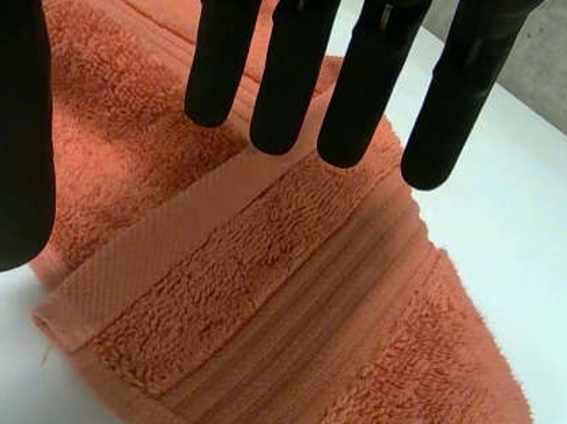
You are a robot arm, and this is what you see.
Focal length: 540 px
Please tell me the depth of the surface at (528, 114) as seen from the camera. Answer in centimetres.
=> Looks like 59.8 cm.
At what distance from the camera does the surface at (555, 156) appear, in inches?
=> Maybe 20.2 in.
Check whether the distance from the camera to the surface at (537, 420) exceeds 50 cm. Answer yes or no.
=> no
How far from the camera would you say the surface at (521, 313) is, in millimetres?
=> Around 267 mm.
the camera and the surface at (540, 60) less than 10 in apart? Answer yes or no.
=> no
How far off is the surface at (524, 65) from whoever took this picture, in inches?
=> Roughly 24.5 in from the viewpoint.
